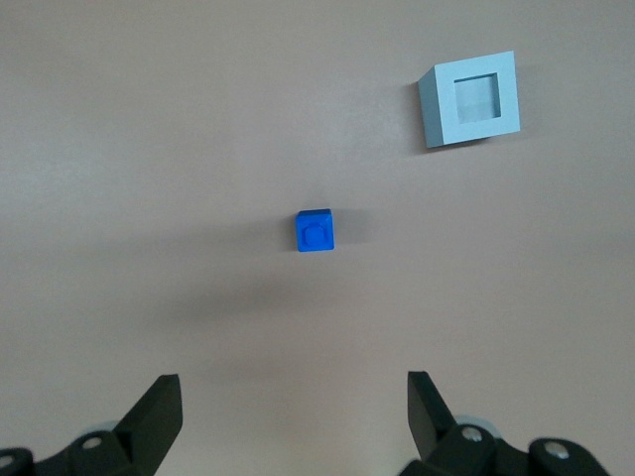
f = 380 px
1. please estimate depth for point (x=301, y=251)
(Unit: centimetres) Tell me briefly.
About 49 centimetres.
2. Point (x=117, y=296) is how far from the camera, in centimetres? Tell me briefly.
It's roughly 57 centimetres from the lens.
3. What's the as-the-crow-flies distance from point (x=558, y=219) to point (x=266, y=288), in centimetres? Tell me briefly.
Straight line: 43 centimetres.
4. How far away from the viewer does point (x=266, y=288) sit, in centimetres? Tell me briefly.
Its depth is about 56 centimetres.
5. What's the distance to point (x=469, y=209) from the camera position, in centimetres? Tell me briefly.
Close to 54 centimetres.
6. what is distance between point (x=469, y=209) and point (x=301, y=251)
(Unit: centimetres) Tell me briefly.
~25 centimetres
7. does point (x=169, y=193) sit further than 70 centimetres away from the lens
(yes/no)
No
8. What's the distance from my viewpoint to point (x=317, y=370), in centimetres? Tell me briefly.
Roughly 58 centimetres.
